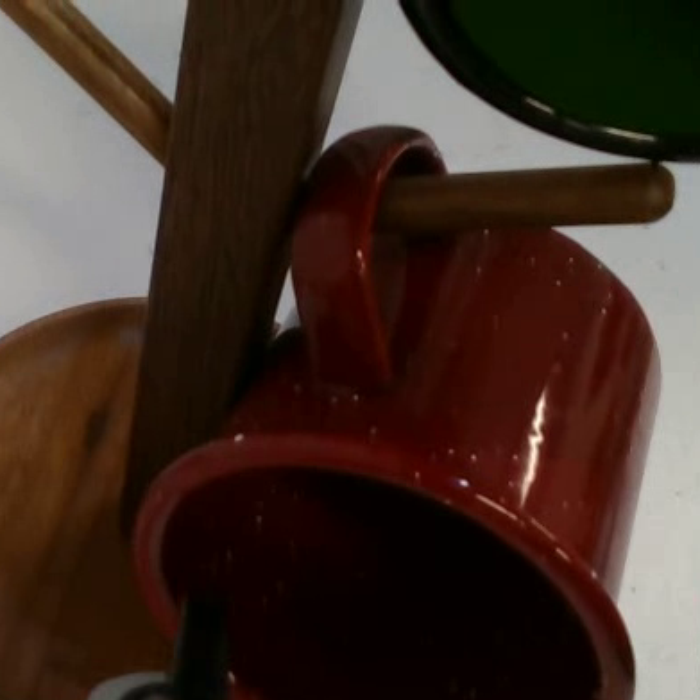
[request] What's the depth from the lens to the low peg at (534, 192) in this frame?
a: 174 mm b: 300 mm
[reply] a
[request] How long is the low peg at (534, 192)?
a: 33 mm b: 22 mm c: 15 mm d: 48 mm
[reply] d
